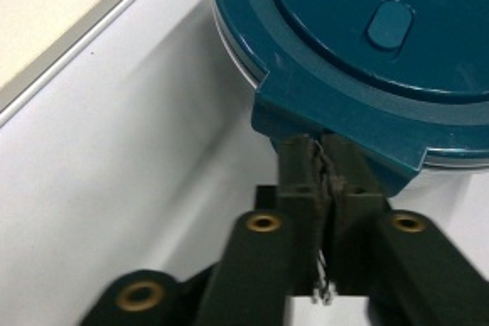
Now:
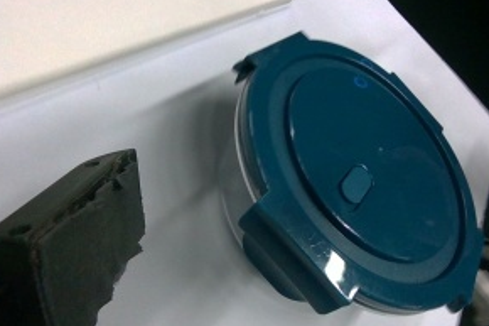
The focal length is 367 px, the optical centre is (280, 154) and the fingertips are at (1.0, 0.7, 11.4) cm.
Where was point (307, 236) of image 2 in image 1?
[333, 111]
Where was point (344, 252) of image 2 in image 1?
[396, 113]
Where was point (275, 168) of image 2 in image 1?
[270, 44]
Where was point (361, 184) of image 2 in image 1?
[397, 22]
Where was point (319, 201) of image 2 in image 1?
[341, 63]
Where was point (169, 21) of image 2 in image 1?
out of view
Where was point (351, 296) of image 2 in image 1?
[420, 163]
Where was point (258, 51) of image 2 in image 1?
out of view
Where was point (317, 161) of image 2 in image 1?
[327, 16]
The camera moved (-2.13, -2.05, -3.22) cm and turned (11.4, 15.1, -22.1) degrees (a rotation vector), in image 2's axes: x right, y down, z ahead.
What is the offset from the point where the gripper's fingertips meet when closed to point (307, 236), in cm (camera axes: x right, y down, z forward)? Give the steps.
Same point in image 1: (333, 111)
Lens distortion: small
With the camera's turn undone = (333, 111) rotated by (-11.4, -15.1, 22.1) degrees = (236, 187)
Disparity in x = 236 - 307 = -71 px
Pixels from centre = 236 - 280 = -44 px
Depth = (focal length × move right - pixels from centre × move ahead) / disparity = (367 × (-2.13) - (-44) × (-3.22)) / (-71) = (-781.71 - 141.68) / (-71) = -923.39 / (-71) = 13.0 cm
Right of the camera = (x - centre x) × depth / focal length = (307 - 280) × 13.0 / 367 = 1.0 cm
Down from the camera = (y - centre y) × depth / focal length = (236 - 154) × 13.0 / 367 = 2.9 cm
From the fingertips = (right, down, depth) - fingertips = (1.0, 2.9, 13.0) - (1.0, 0.7, 11.4) = (0.0, 2.2, 1.6) cm
Between the fingers? no
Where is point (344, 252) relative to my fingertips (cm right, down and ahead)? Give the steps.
Same point in image 1: (396, 113)
Lens distortion: small
With the camera's turn undone = (396, 113) rotated by (-11.4, -15.1, 22.1) degrees = (291, 212)
Disparity in x = 291 - 344 = -53 px
Pixels from centre = 291 - 280 = 11 px
Depth = (focal length × move right - pixels from centre × move ahead) / disparity = (367 × (-2.13) - 11 × (-3.22)) / (-53) = (-781.71 - (-35.42)) / (-53) = -746.29 / (-53) = 14.1 cm
Right of the camera = (x - centre x) × depth / focal length = (344 - 280) × 14.1 / 367 = 2.5 cm
Down from the camera = (y - centre y) × depth / focal length = (252 - 154) × 14.1 / 367 = 3.8 cm
From the fingertips = (right, down, depth) - fingertips = (2.5, 3.8, 14.1) - (1.0, 0.7, 11.4) = (1.5, 3.1, 2.7) cm
Between the fingers? no
